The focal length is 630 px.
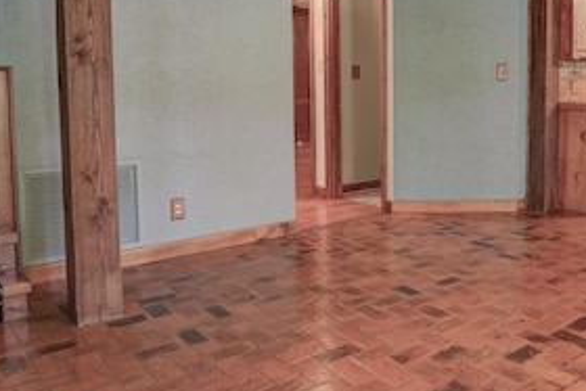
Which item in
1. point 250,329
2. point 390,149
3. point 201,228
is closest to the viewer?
point 250,329

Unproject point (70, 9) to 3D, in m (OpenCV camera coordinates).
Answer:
(-1.01, -0.87, 3.01)

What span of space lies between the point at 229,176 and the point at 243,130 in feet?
1.08

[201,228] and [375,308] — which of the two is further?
[201,228]

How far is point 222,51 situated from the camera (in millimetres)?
4226

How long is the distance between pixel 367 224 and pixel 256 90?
1.38 meters

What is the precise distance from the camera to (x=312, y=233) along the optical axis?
479 centimetres

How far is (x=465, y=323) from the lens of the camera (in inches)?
116

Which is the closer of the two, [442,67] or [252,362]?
[252,362]

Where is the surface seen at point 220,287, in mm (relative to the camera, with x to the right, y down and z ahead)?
(-368, 485, 3640)

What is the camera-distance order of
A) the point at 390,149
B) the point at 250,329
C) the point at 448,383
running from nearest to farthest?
the point at 448,383 < the point at 250,329 < the point at 390,149

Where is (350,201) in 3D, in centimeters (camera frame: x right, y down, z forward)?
(57, 4, 591)

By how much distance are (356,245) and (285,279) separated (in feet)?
2.63

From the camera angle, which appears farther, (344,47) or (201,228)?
(344,47)

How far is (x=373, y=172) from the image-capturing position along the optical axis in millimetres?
6559

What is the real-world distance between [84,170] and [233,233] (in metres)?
1.51

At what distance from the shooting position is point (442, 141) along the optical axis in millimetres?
5142

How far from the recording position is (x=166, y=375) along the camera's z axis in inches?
105

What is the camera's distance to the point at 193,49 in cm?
412

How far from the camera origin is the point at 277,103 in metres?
4.52

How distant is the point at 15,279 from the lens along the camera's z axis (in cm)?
352

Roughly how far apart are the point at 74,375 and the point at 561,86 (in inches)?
179

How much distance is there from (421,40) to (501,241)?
5.95ft
